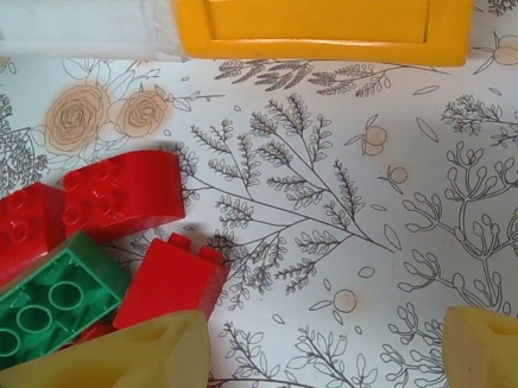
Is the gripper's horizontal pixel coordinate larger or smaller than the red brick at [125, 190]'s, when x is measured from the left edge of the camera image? Larger.
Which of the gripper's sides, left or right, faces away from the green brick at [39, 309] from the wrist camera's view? Right.
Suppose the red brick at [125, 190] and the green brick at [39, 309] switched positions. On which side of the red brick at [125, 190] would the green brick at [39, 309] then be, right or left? Right.
